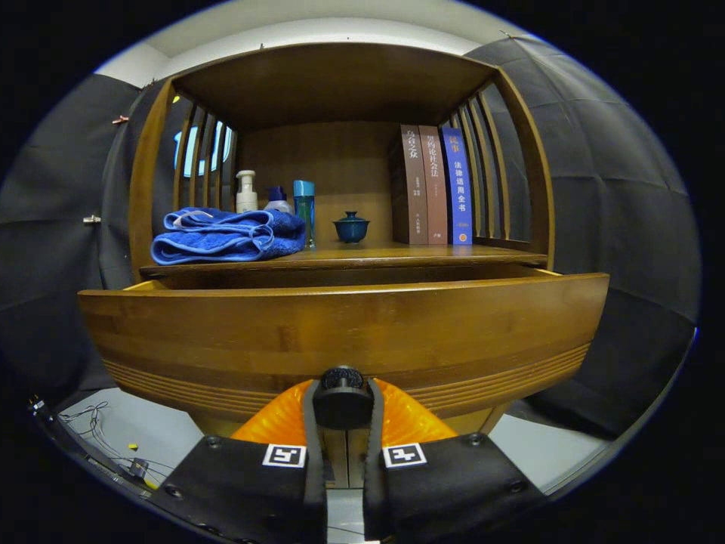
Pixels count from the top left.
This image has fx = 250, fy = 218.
Distance, the countertop near column 386, row 256 to the point at column 279, row 308?
1: 5.4 in
2: 11.4 in
3: 2.5 in
4: 24.2 in
Answer: 1
Less than 3 in from the camera: is that where the point at column 279, row 308 is?
1: Yes
2: No
Answer: 2
Estimate the real-world distance between the point at column 398, row 124 and the point at column 229, row 386.
1: 14.4 in
2: 52.5 in
3: 100.4 in
4: 27.5 in
Answer: 4
Which of the two, the countertop near column 386, row 256 or the point at column 229, row 386, is further from the camera?
1: the point at column 229, row 386
2: the countertop near column 386, row 256
Answer: 2
Please give distance of the point at column 248, row 349 from the point at column 384, row 168.
1: 36.0 in
2: 21.5 in
Answer: 2
